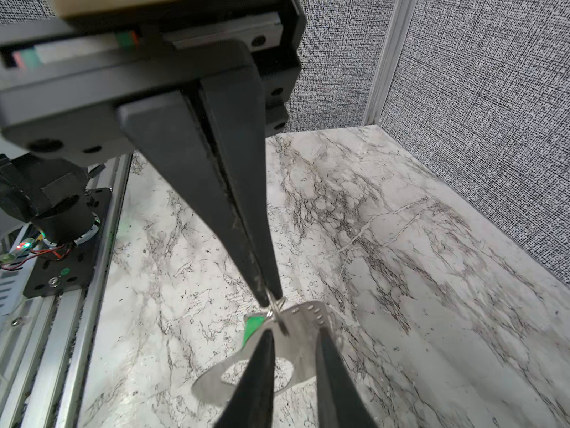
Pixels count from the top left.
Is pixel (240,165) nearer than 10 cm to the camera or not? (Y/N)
Y

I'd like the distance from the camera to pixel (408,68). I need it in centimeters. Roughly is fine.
I'd estimate 65 cm.

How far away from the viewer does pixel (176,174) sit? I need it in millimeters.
About 79 mm from the camera.

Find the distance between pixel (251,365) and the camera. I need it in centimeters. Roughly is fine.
Somewhere near 8 cm.

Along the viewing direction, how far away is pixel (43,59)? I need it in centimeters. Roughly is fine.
I'd estimate 7 cm.

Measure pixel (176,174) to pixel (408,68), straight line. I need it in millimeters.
The distance is about 793 mm.

